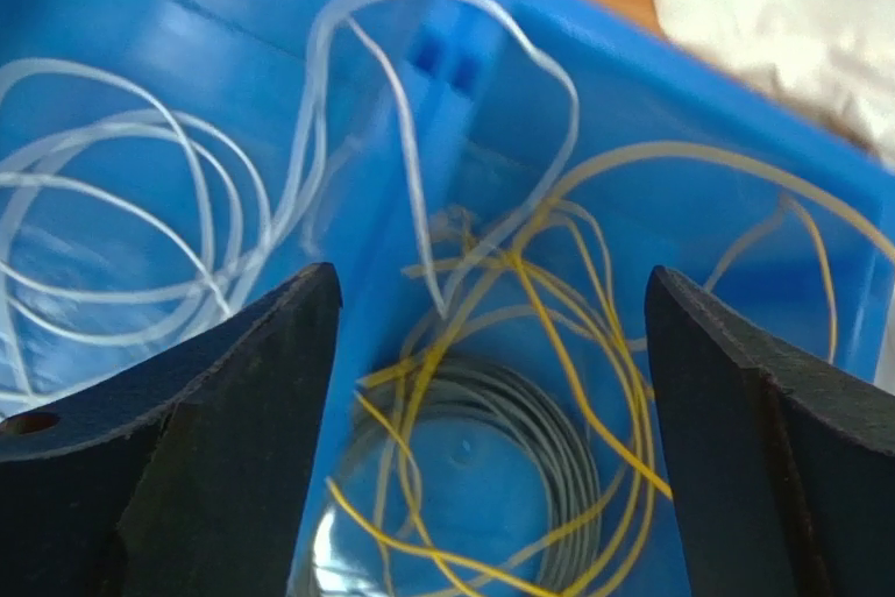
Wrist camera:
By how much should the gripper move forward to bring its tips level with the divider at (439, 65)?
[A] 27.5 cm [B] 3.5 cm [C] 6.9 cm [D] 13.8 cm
[C]
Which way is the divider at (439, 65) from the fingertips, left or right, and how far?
left 1.4 cm
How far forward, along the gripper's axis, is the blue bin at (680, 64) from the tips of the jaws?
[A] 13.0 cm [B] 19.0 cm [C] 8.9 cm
[C]
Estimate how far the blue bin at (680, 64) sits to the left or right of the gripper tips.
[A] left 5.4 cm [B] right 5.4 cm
[B]
